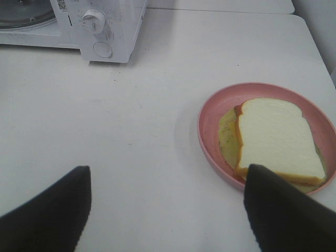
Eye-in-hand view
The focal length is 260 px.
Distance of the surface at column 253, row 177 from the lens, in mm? I'd estimate 112 millimeters.
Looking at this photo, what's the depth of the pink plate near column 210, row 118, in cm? Estimated at 44.0 centimeters.
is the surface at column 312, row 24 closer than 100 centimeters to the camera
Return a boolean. True
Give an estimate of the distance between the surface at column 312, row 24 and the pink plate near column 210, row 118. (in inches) My estimate is 16.6 inches.
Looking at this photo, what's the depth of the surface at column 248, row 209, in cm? About 11.7 centimeters from the camera.
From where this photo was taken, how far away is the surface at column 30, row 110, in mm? Around 466 millimeters.
